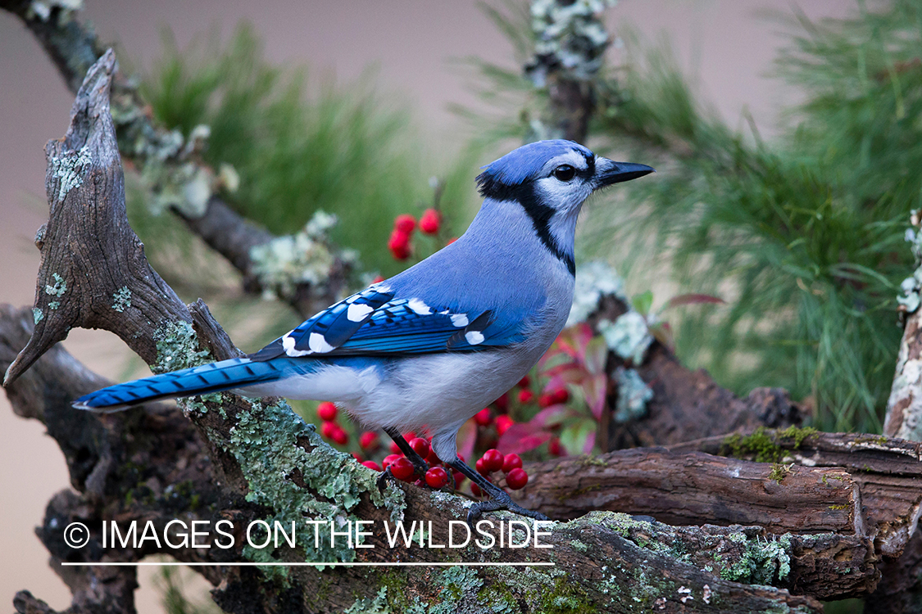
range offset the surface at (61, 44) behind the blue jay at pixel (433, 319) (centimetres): 14.8
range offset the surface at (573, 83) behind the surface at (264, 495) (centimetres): 21.9
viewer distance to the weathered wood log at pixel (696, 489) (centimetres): 45.1
